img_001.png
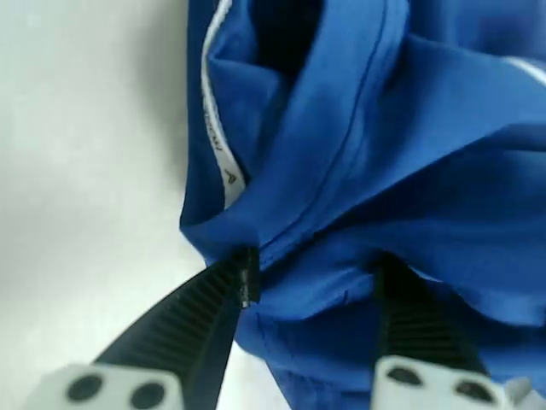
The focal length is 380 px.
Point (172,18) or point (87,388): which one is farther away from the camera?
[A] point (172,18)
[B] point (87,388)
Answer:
A
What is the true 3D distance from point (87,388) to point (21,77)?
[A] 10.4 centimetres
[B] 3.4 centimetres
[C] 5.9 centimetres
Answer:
A
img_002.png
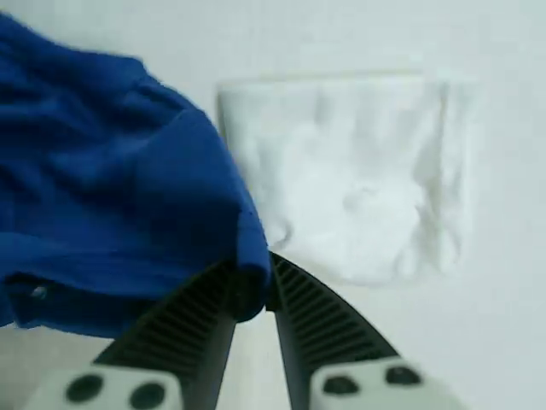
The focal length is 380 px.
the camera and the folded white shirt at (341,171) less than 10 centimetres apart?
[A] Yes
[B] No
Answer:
B
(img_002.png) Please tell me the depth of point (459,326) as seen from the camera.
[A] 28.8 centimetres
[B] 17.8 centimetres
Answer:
A
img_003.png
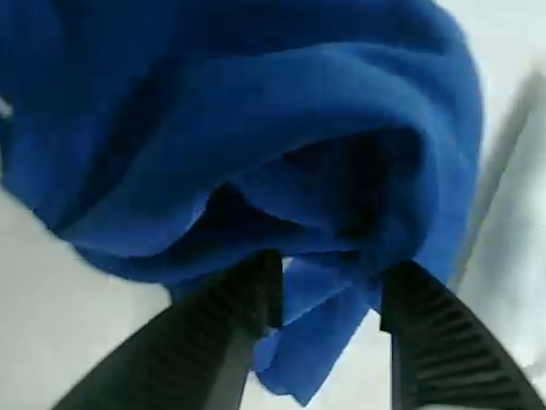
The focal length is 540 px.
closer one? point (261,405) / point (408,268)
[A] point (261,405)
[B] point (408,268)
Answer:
B
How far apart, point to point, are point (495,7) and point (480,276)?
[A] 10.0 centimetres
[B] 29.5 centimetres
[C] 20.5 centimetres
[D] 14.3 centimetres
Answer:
A
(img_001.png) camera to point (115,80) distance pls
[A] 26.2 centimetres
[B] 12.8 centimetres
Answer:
B
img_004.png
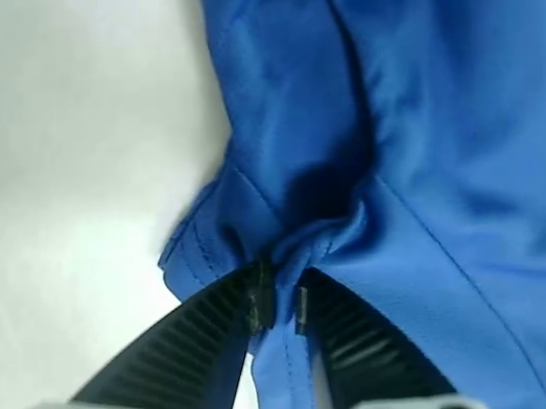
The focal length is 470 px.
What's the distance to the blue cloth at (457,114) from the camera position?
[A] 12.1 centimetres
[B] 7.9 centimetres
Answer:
A
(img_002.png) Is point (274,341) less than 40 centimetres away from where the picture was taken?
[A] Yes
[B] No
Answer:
A
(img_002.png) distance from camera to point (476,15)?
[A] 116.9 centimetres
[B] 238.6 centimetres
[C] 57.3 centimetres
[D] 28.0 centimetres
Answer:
D
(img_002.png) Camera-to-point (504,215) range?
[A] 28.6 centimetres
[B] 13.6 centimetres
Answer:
A
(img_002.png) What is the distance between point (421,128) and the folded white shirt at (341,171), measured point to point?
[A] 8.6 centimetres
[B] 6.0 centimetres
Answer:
B
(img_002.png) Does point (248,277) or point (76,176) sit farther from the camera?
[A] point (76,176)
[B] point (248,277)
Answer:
A
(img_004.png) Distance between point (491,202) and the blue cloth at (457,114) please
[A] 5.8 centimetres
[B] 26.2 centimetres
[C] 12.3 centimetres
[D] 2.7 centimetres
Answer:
D
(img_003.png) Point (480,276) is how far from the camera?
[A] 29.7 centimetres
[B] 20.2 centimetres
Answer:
B
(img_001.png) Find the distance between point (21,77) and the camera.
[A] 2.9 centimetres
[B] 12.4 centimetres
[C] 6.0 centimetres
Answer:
B
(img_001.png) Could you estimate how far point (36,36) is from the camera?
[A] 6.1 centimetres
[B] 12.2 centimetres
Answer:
B
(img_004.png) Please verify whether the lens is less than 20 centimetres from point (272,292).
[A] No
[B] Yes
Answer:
B
